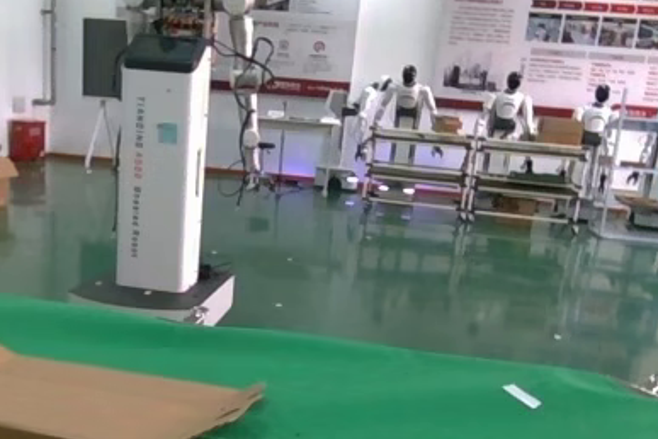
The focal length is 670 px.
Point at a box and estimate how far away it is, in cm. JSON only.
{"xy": [556, 130], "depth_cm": 576.8}
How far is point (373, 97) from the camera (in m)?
6.14
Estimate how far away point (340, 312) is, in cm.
335.8
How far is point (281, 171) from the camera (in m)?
6.45
